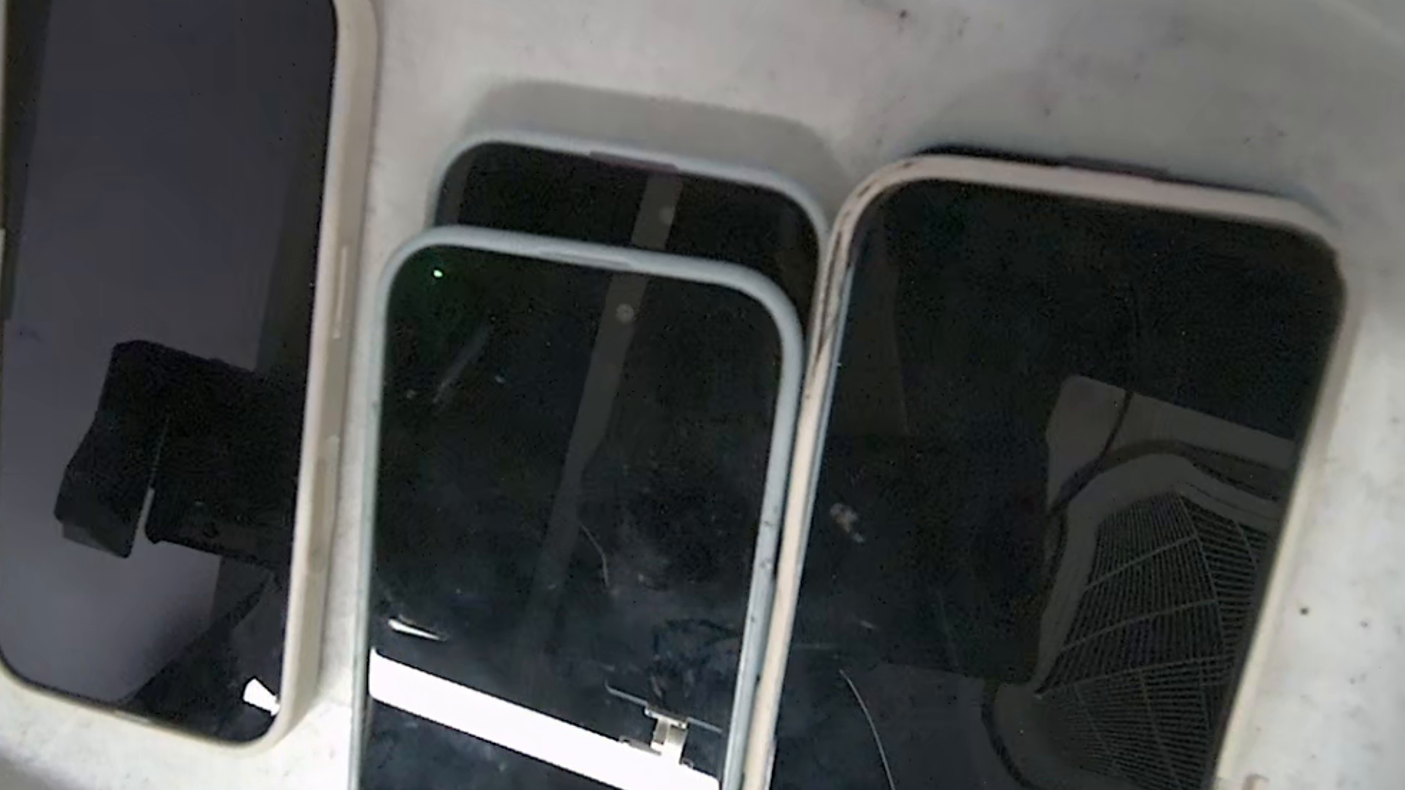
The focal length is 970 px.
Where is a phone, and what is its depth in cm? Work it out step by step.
Location: (585, 382)
Edges: (368, 633), (754, 684)
Apparent size = sqrt((754 - 368)^2 + (684 - 633)^2) = 389 px
Actual size: about 7.5 cm
Distance from the camera = focal length * actual size / apparent size = 970 * 7.5 / 389 = 18.7 cm
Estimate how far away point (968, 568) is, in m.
0.16
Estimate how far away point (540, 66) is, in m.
0.18
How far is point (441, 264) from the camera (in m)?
0.17
